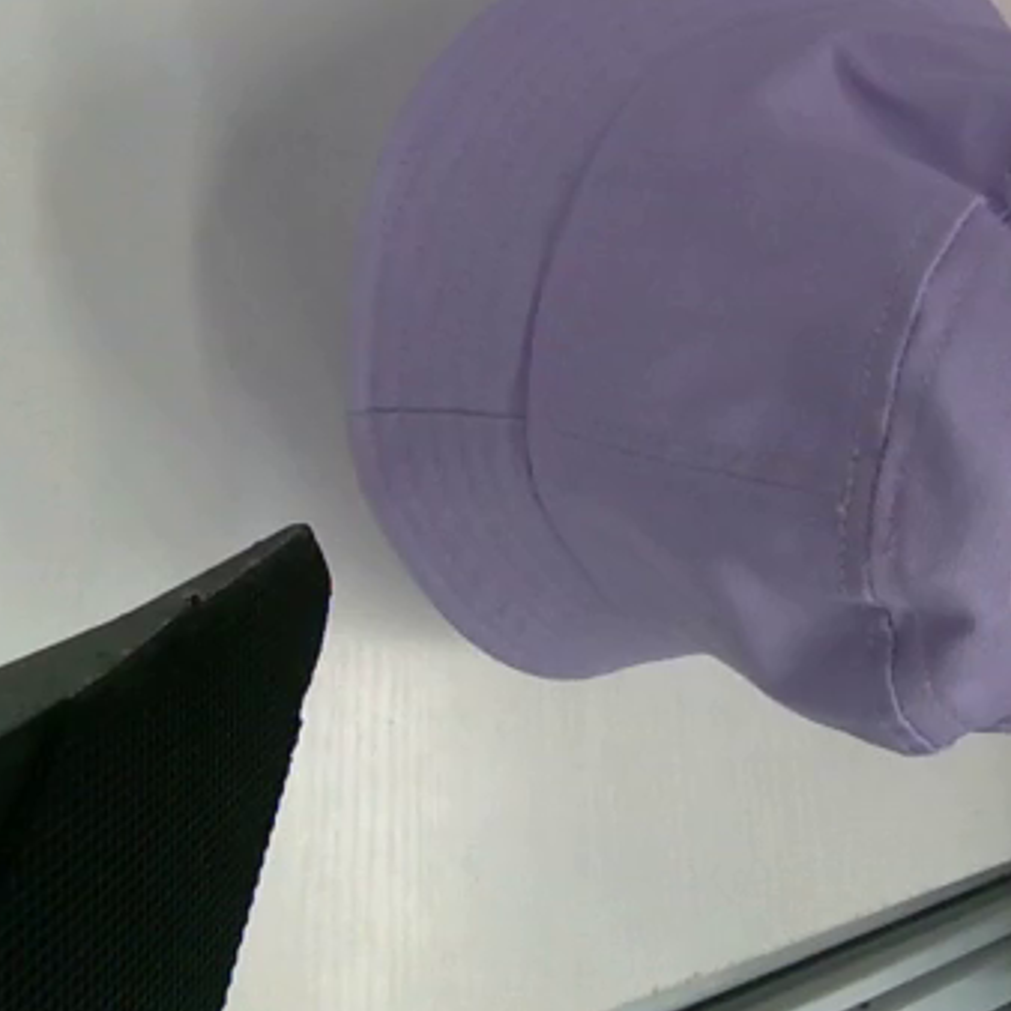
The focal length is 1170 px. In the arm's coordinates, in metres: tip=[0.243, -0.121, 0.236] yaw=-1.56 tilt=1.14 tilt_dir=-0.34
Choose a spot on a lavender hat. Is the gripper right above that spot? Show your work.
Lavender hat: pixel (821, 309)
Spot straight below the gripper: (197, 561)
Offset right in the picture ≈ 0.051 m
Offset up in the picture ≈ 0.041 m
Picture right, in the arm's axes = (cos(yaw), sin(yaw)) = (cos(-1.56), sin(-1.56)) = (0.011, -1.000)
Picture up, in the arm's axes = (-sin(yaw), cos(yaw)) = (1.000, 0.011)
Move = offset right × picture right + offset up × picture up = 0.051 × (0.011, -1.000) + 0.041 × (1.000, 0.011) = (0.042, -0.051) m
Goal = tip + move = (0.243, -0.121) + (0.042, -0.051) = (0.285, -0.172) m
Length of the move = √(0.042² + (-0.051)²) = 0.066 m
Lined up (within 0.02 m)? 0.066 ≥ 0.02, so no
